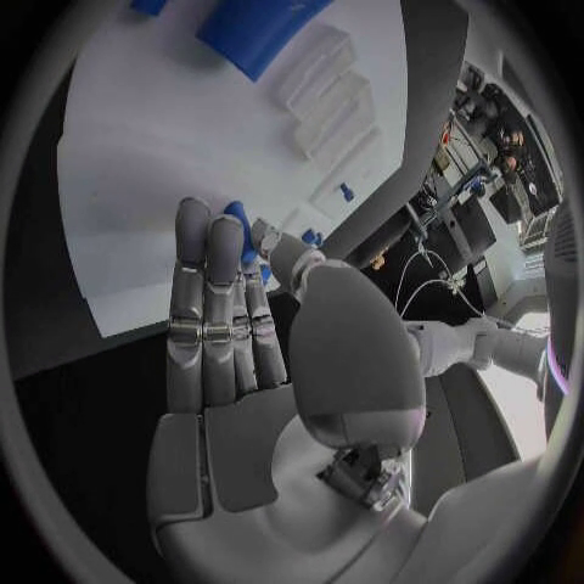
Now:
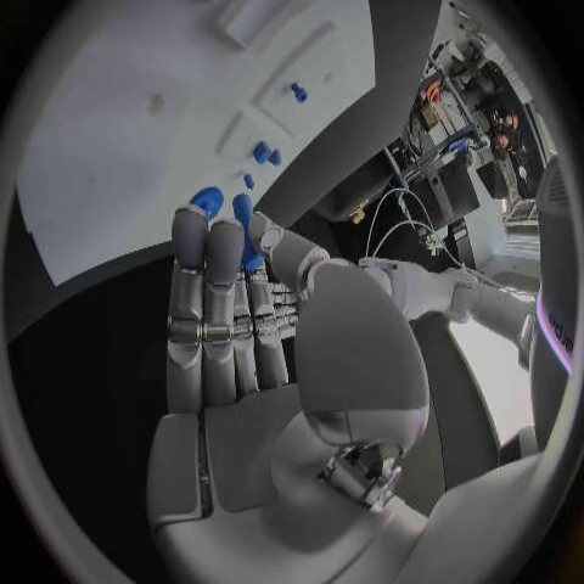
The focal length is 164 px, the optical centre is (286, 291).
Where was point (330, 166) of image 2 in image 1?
[358, 231]
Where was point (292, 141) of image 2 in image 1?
[333, 224]
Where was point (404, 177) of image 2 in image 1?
[422, 222]
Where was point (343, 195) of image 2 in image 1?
[365, 246]
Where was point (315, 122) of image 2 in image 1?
[353, 205]
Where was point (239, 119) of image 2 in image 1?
[296, 216]
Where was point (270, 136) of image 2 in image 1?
[317, 224]
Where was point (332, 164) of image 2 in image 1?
[360, 230]
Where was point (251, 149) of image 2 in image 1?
[301, 234]
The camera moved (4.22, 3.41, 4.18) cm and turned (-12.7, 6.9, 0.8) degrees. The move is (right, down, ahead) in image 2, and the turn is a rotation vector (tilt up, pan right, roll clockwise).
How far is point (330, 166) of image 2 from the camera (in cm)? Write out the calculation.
Match in image 1: (358, 231)
Lens distortion: too large to triangulate
Estimated depth ≈ 42.1 cm
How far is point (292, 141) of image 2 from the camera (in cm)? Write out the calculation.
Match in image 1: (333, 224)
Lens distortion: too large to triangulate
Estimated depth ≈ 23.5 cm
